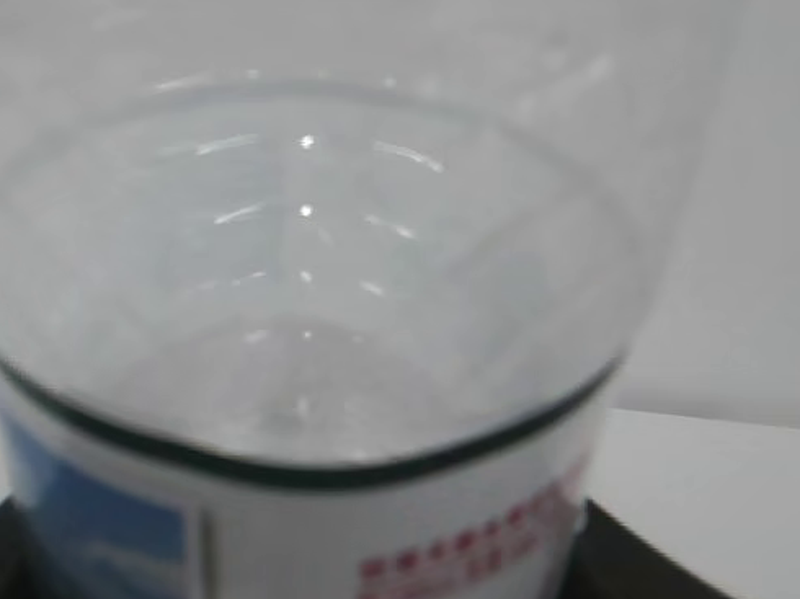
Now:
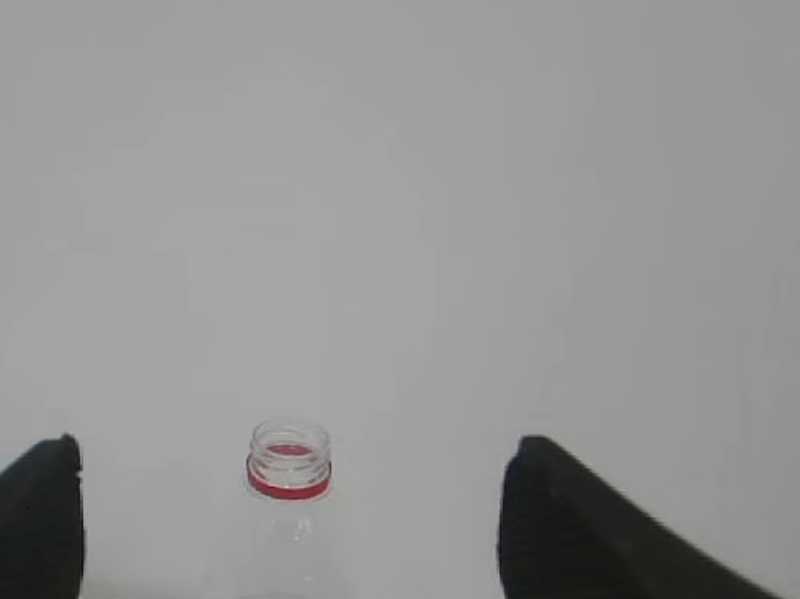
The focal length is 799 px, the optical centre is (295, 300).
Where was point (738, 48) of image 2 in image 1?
out of view
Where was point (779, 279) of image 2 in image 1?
out of view
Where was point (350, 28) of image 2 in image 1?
out of view
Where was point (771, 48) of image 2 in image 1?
out of view
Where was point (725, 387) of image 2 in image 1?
out of view
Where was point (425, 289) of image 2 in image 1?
out of view
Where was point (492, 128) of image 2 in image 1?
out of view
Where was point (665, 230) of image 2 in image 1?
out of view
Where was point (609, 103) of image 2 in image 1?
out of view
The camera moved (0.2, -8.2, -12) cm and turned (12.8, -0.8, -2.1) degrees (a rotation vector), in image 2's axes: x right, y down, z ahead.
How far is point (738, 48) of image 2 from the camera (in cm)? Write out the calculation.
Same point in image 1: out of view, so can't triangulate
Estimated depth ≈ 37.9 cm
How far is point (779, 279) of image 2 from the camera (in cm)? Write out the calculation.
Same point in image 1: out of view, so can't triangulate
Estimated depth ≈ 41.0 cm
